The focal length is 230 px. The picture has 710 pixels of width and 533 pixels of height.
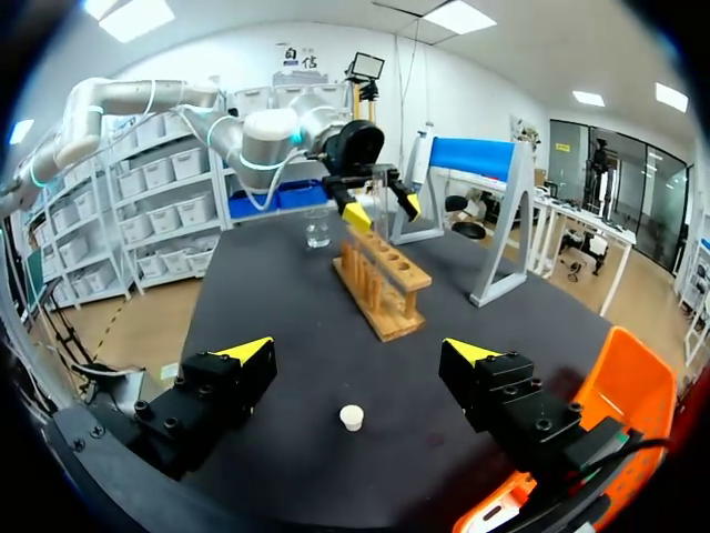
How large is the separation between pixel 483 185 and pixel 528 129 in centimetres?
330.1

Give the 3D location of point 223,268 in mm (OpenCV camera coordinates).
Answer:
(-332, 22, 502)

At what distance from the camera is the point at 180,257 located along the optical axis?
1.64 metres

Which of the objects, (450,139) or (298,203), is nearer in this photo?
(450,139)

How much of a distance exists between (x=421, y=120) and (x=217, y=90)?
2.72m

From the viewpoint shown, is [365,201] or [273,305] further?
[365,201]

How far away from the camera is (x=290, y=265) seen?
509 mm

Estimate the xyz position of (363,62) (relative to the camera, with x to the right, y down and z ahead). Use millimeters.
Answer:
(27, -1528, 1348)

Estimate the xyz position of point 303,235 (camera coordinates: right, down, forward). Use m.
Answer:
(-0.164, -0.068, 0.666)

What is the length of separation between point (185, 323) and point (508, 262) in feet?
6.27

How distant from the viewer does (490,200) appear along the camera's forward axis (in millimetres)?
3020

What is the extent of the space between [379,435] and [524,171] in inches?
15.60

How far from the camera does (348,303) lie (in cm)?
38.2

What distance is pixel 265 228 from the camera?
29.74 inches

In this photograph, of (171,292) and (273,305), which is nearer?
(273,305)

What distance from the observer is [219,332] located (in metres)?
0.31

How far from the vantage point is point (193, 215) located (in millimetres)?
1596

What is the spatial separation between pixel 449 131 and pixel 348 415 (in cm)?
345.6

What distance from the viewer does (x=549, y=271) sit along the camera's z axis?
175.6cm

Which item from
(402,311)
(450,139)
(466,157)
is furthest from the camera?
(450,139)

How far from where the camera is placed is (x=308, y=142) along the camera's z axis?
0.38m

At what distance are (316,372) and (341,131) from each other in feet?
1.09

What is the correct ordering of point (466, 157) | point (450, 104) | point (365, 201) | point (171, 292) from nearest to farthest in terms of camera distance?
point (466, 157)
point (365, 201)
point (171, 292)
point (450, 104)
